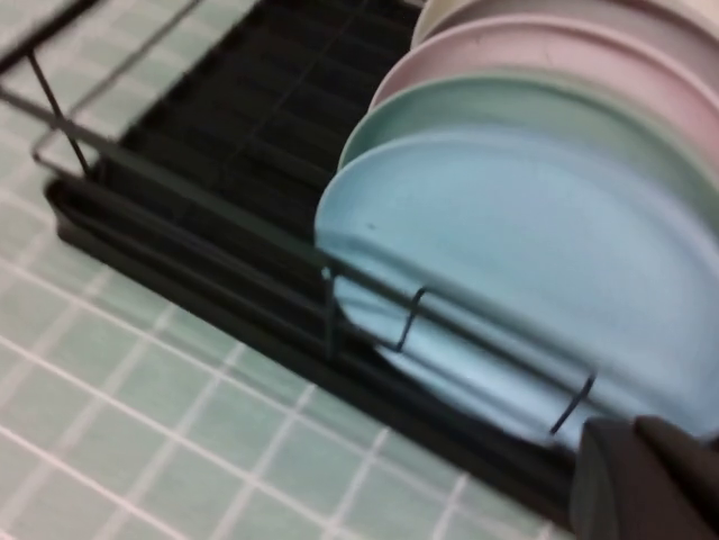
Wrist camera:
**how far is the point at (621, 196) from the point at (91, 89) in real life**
410 mm

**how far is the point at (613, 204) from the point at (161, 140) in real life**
334 mm

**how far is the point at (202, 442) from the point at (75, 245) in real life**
157 mm

